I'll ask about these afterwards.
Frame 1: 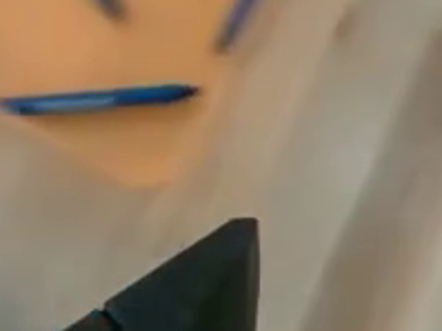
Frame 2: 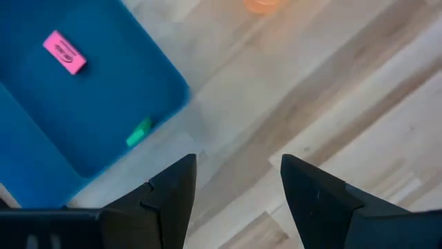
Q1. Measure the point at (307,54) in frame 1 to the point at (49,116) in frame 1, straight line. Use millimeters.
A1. 119 mm.

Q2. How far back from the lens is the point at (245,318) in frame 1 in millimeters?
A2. 94 mm.

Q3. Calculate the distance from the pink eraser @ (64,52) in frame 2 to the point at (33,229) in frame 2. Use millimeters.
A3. 267 mm.

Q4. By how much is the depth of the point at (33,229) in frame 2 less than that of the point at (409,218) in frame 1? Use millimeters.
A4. 287 mm.

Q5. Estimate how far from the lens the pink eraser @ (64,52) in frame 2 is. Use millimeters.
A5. 239 mm.

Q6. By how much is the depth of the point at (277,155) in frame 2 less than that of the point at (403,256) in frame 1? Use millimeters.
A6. 66 mm.

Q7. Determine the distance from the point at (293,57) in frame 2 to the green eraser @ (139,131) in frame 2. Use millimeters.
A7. 176 mm.

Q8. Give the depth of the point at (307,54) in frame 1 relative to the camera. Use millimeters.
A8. 340 mm.

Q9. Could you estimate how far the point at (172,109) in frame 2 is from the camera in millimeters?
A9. 251 mm.

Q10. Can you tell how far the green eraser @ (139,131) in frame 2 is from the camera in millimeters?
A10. 212 mm.

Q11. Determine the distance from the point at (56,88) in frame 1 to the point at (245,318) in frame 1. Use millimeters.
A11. 253 mm.

